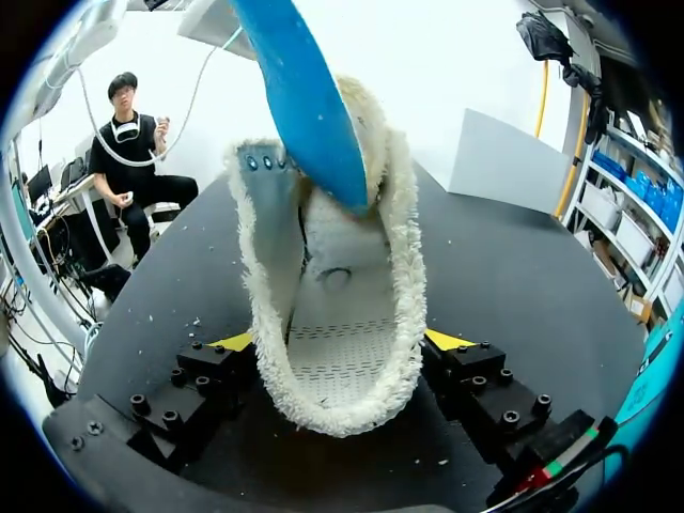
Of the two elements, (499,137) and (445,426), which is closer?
(445,426)

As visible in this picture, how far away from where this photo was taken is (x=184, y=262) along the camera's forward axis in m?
0.165

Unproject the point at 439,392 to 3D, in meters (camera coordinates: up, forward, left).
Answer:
(-0.057, 0.074, -0.040)

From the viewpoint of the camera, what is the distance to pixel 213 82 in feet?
3.389

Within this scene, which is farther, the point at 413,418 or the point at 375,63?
the point at 375,63

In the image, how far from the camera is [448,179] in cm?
31.9

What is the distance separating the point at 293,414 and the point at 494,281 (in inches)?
7.39

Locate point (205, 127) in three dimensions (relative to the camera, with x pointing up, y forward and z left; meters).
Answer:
(0.937, 1.255, 1.019)

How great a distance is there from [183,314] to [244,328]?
5.1 cm

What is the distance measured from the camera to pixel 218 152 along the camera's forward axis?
4.587 feet

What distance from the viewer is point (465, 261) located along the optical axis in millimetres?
189

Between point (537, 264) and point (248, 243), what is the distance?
11.28 inches

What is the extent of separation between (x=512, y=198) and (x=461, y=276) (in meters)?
0.289

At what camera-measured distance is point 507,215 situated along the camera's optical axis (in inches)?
11.26

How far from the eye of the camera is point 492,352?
65 millimetres

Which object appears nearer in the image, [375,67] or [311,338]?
[311,338]

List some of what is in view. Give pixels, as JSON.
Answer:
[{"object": "shoe", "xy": [332, 354]}]

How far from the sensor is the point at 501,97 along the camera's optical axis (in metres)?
1.045
